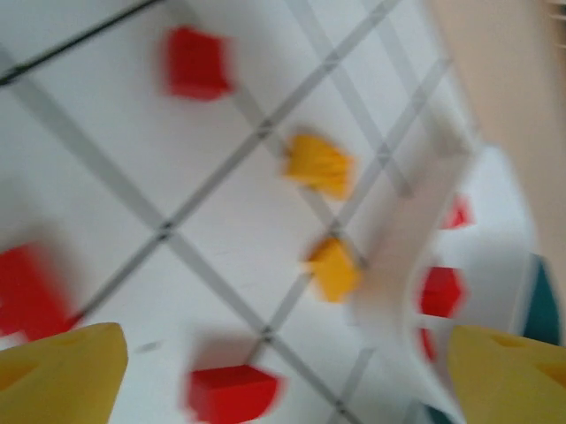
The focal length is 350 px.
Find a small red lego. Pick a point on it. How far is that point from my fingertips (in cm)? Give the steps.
Where the fingertips would meet: pixel (286, 341), depth ~ 9.4 cm
Small red lego: pixel (443, 291), depth ~ 32.4 cm
Ahead = object depth - fingertip depth = 32.4 - 9.4 = 23.0 cm
Right of the fingertips ~ 14.9 cm
Down from the fingertips ~ 3.8 cm
Total distance = sqrt(ahead**2 + right**2 + down**2) = sqrt(23.0**2 + 14.9**2 + 3.8**2) = 27.7 cm
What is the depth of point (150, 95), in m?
0.195
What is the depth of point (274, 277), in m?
0.243
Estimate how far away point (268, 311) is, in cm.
23.8
